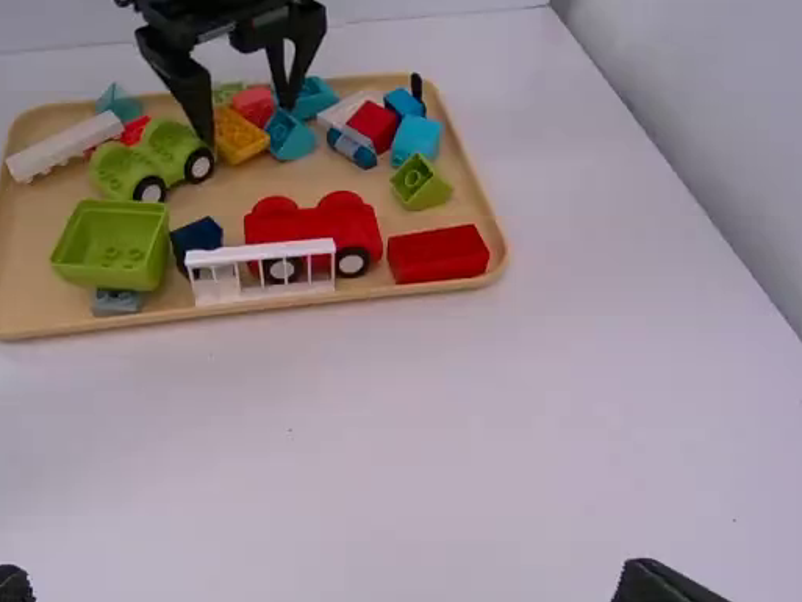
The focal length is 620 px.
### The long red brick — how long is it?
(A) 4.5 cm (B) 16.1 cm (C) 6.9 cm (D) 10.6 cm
(C) 6.9 cm

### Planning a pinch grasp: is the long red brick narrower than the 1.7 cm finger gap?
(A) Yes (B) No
(B) No

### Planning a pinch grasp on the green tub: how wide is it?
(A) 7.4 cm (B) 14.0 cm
(A) 7.4 cm

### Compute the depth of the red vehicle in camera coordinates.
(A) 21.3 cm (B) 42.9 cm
(B) 42.9 cm

